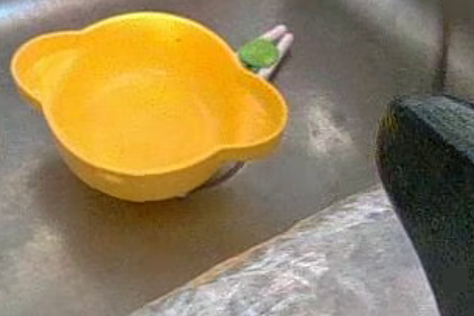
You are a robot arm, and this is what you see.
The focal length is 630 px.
How wide must the gripper open to fit around the yellow bowl? ~4.3 inches
From the camera, how far is the yellow bowl? ~13.5 inches
